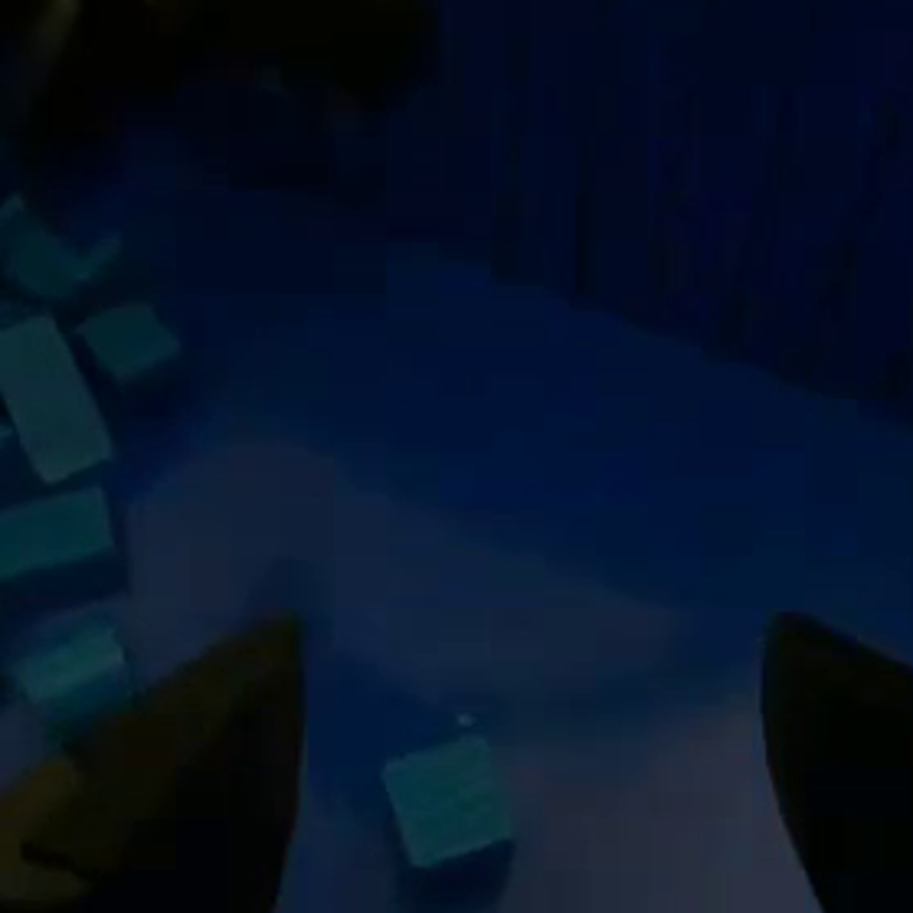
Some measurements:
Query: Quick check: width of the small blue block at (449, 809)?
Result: 2.8 centimeters
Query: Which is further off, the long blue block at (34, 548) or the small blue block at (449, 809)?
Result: The long blue block
